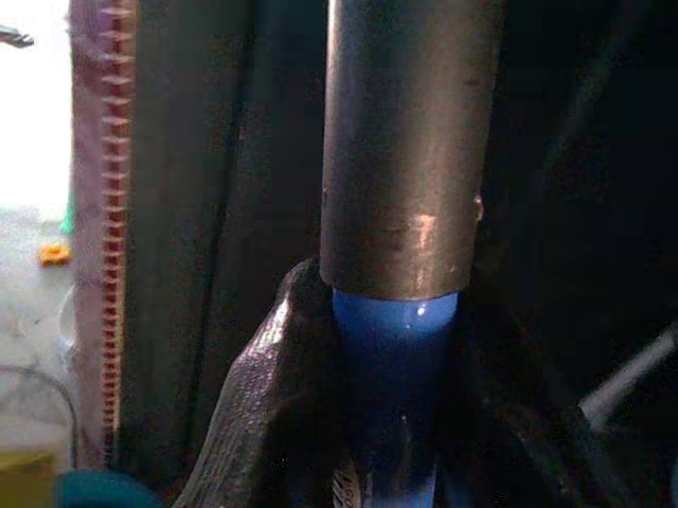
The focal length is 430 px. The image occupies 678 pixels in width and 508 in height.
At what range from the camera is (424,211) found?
0.196ft

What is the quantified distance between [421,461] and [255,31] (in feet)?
1.370

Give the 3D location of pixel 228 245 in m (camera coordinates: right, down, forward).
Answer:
(-0.136, -0.006, 0.527)

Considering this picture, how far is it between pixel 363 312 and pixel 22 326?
125.8 cm

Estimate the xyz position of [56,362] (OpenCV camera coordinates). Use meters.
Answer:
(-0.650, 0.259, 0.988)

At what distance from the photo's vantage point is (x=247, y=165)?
0.473 metres

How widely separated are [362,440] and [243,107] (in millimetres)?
419

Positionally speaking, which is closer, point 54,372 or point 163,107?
point 163,107

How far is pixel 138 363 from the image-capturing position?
613 millimetres

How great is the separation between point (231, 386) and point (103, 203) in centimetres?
47.0

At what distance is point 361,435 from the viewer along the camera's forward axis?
0.074 metres

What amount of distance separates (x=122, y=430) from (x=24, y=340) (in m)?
0.522

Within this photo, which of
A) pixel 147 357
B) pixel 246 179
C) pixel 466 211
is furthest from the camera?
pixel 147 357

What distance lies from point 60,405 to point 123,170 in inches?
28.49

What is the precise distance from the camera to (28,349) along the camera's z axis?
0.993m

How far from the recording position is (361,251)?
0.062 metres

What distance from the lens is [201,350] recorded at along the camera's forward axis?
640mm

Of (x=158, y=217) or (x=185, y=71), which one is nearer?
(x=185, y=71)

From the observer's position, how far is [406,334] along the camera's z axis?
65 millimetres

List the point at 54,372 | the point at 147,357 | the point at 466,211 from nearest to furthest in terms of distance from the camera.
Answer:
1. the point at 466,211
2. the point at 147,357
3. the point at 54,372

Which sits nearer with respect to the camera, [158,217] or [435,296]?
[435,296]

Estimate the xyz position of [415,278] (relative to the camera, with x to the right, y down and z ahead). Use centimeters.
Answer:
(1.1, 0.4, 6.2)

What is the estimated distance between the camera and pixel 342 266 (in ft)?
0.214
